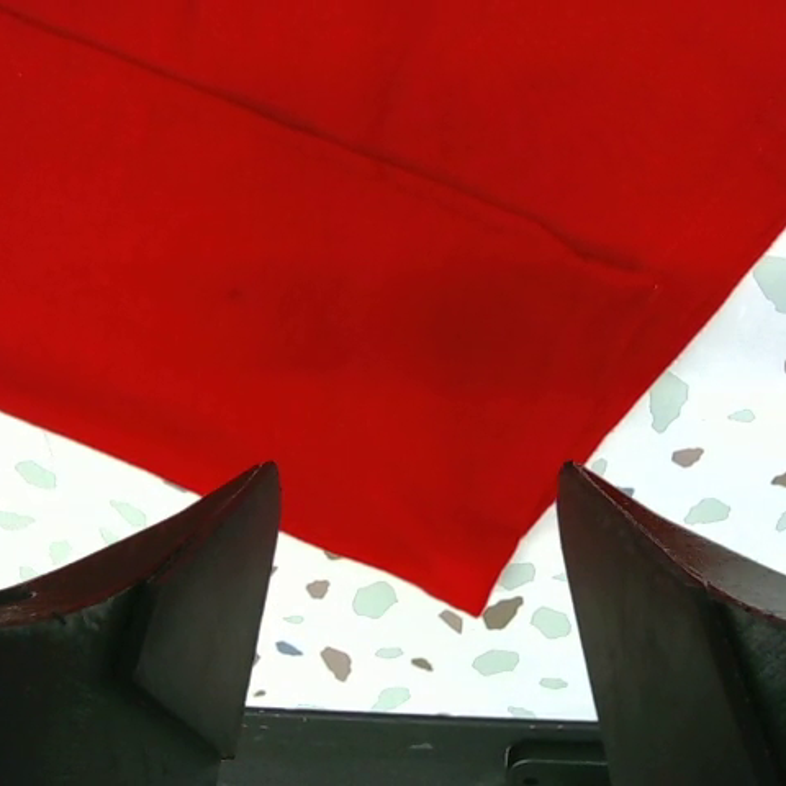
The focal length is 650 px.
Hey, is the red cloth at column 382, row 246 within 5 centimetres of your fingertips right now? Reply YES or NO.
NO
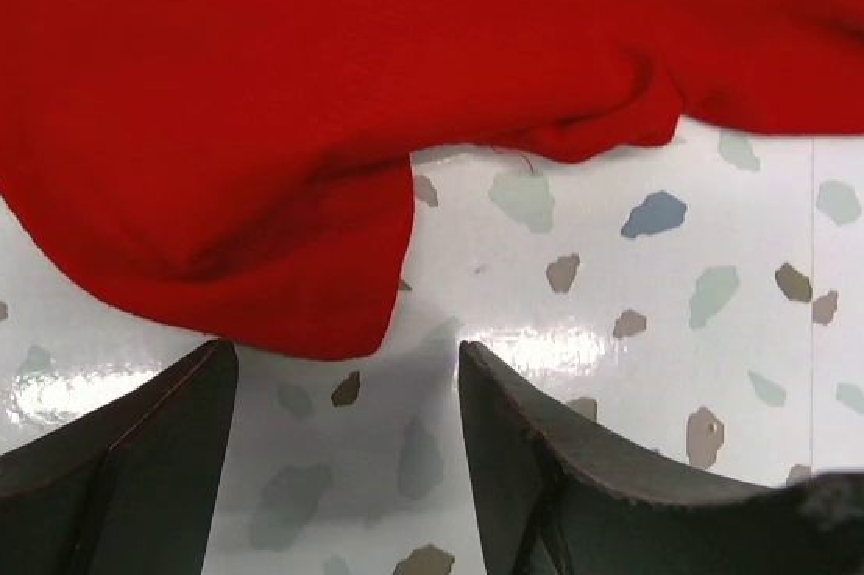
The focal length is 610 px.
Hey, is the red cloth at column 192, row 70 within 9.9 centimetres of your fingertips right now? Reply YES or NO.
YES
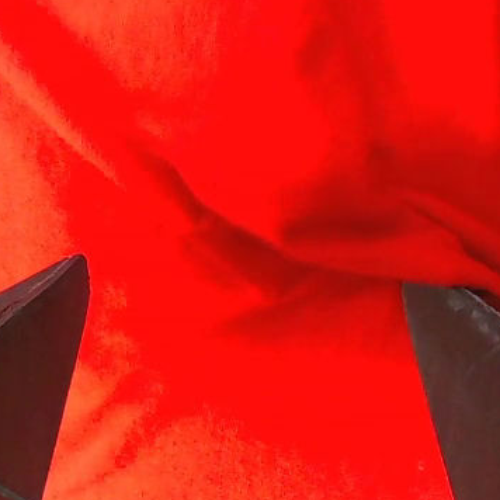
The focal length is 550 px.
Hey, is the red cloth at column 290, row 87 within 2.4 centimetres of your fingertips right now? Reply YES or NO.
NO
